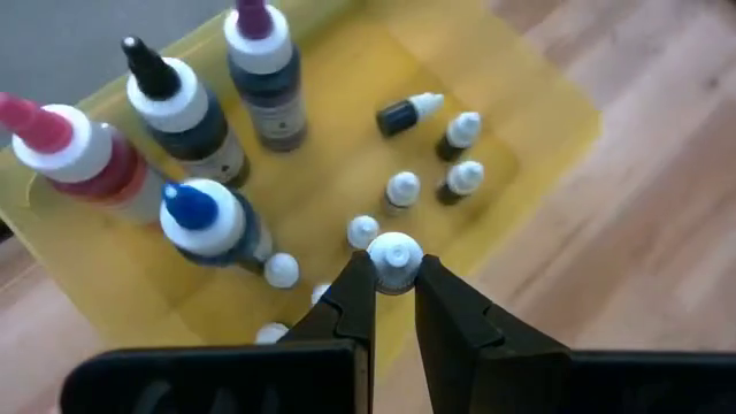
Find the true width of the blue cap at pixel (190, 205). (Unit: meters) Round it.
0.02
